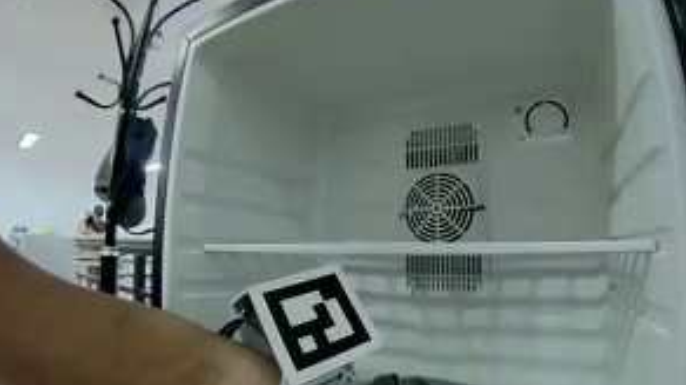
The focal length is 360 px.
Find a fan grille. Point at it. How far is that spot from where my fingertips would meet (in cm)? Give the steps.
Where the fingertips would meet: at (374, 369), depth ≈ 10.7 cm
Fan grille: at (442, 207), depth ≈ 39.3 cm
Forward = object depth - fingertip depth = 39.3 - 10.7 = 28.6 cm
Right of the fingertips ≈ 5.9 cm
Down from the fingertips ≈ -4.7 cm
Distance = sqrt(forward^2 + right^2 + down^2) = sqrt(28.6^2 + 5.9^2 + (-4.7)^2) = 29.6 cm
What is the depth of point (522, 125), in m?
0.367
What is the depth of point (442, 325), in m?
0.387
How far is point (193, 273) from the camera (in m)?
0.311
